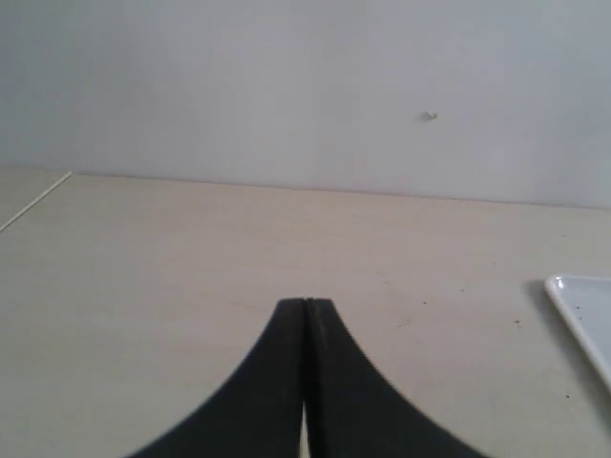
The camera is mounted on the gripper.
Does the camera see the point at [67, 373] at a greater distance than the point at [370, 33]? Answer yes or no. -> no
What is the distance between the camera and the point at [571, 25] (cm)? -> Its depth is about 58.7 centimeters.
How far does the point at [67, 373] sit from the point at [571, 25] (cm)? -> It comes to 66.1 centimeters.
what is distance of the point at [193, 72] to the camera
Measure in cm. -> It's roughly 64.4 centimeters from the lens.
